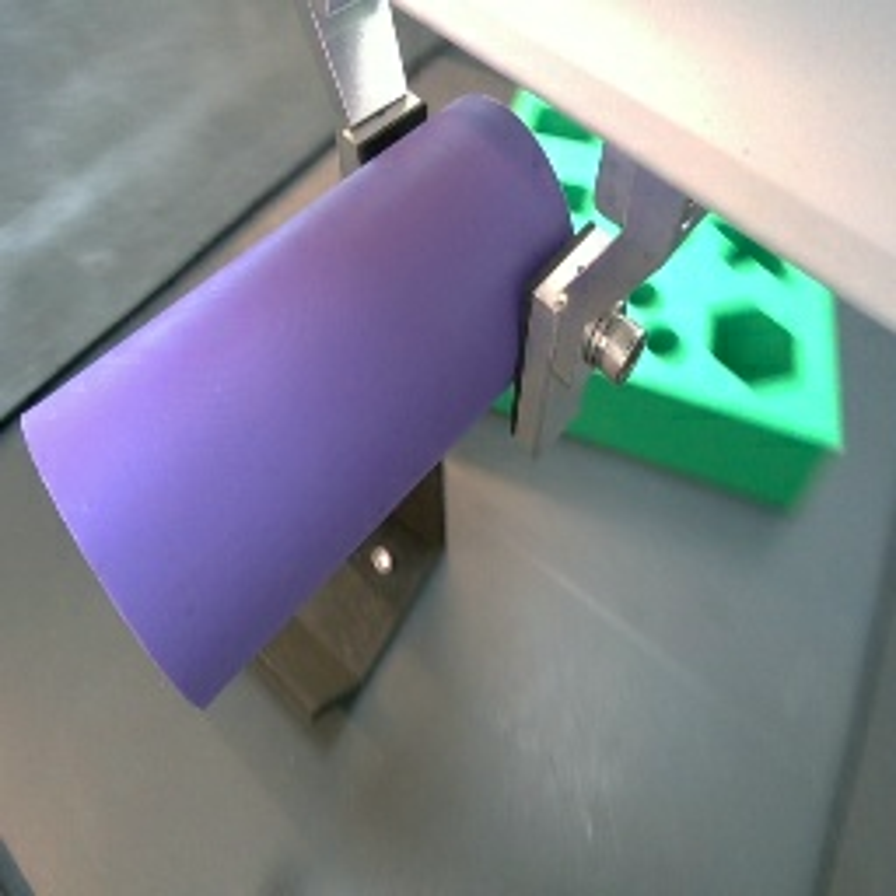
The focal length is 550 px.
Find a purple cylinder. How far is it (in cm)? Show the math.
Pixel: (222, 463)
Endpoints: (95, 573), (568, 229)
Size in the image = sqrt((568 - 95)^2 + (573 - 229)^2) = 585 px
Physical size ≈ 10.5 cm
Distance from the camera = focal length * physical size / size in the image = 550 * 10.5 / 585 = 9.9 cm
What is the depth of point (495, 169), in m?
0.12
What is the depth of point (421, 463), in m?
0.12
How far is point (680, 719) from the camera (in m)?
0.27
